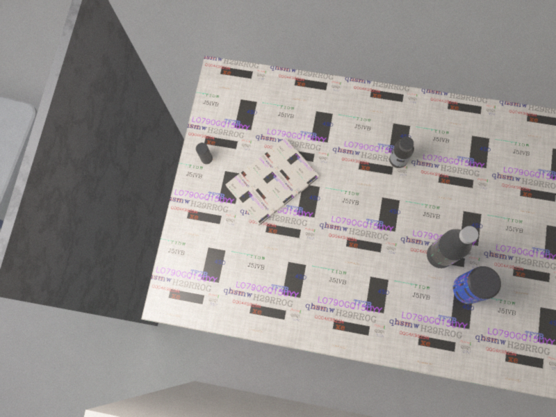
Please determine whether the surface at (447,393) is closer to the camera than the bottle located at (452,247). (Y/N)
N.
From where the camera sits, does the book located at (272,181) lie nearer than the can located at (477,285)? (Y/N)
N.
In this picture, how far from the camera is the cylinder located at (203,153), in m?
The cylinder located at (203,153) is at a depth of 1.27 m.
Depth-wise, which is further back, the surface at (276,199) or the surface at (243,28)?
Of the surface at (276,199) and the surface at (243,28), the one with the larger depth is the surface at (243,28).
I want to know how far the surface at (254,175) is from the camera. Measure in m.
The camera is separated from the surface at (254,175) by 1.32 m.
